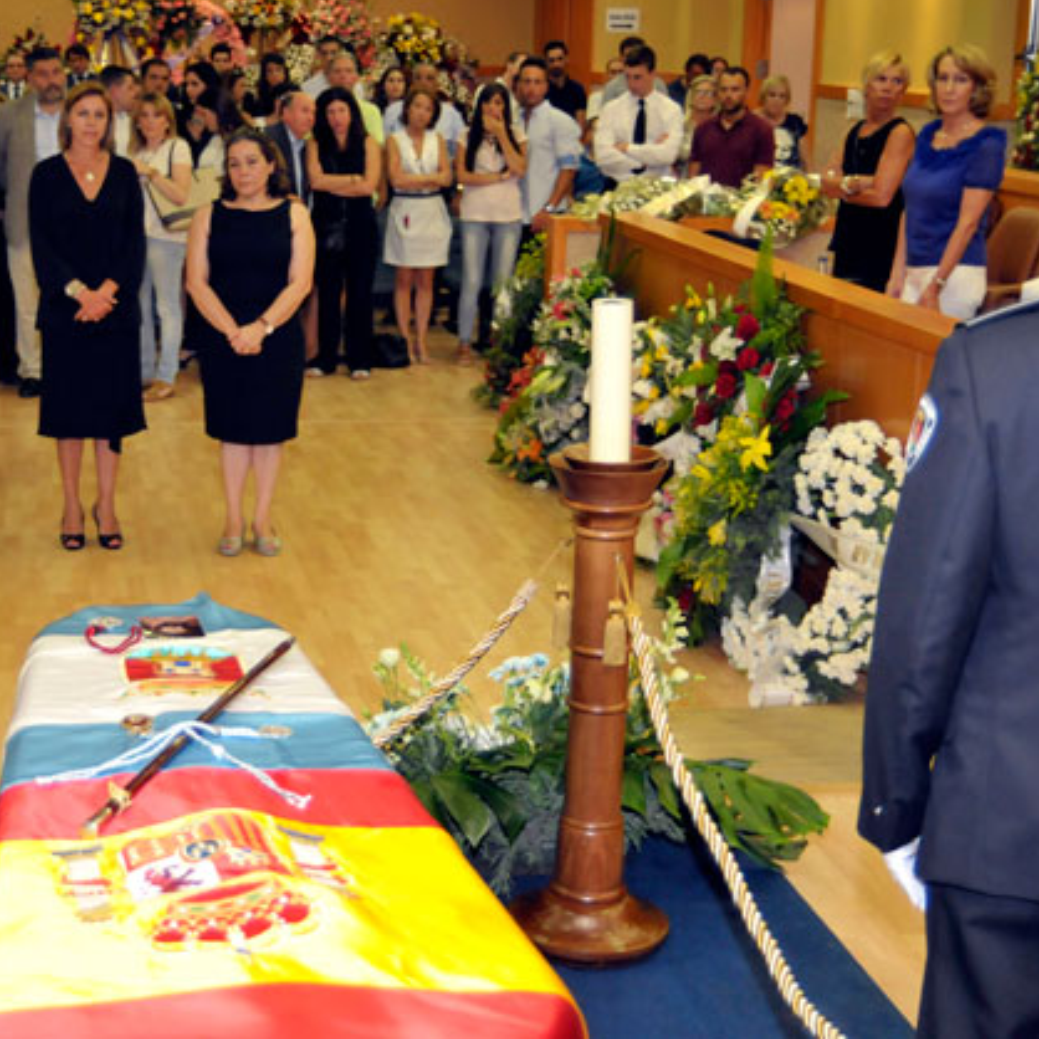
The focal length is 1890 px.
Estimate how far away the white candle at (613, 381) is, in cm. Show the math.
Opposite edges: (612, 296), (610, 465)
Real size ≈ 28.0 cm
Size in the image = √((612 - 610)² + (465 - 296)²) = 169 px
Distance from the camera = focal length × real size / size in the image = 1890 × 28.0 / 169 = 313.1 cm
